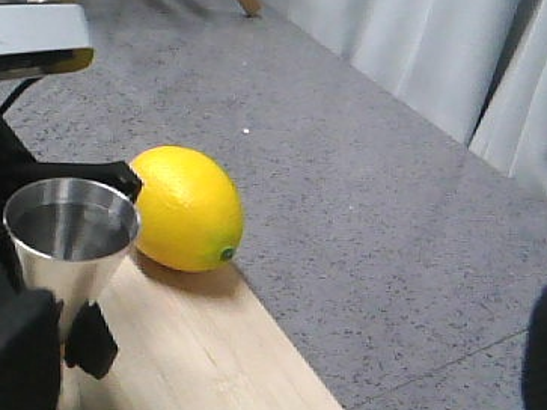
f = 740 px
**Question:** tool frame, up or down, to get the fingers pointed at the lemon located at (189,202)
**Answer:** down

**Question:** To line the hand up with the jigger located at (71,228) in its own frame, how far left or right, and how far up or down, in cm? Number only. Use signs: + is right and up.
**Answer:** -8.4, -5.5

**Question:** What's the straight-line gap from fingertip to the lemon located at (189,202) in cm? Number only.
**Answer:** 29.3

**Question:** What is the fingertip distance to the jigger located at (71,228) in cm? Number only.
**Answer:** 17.6

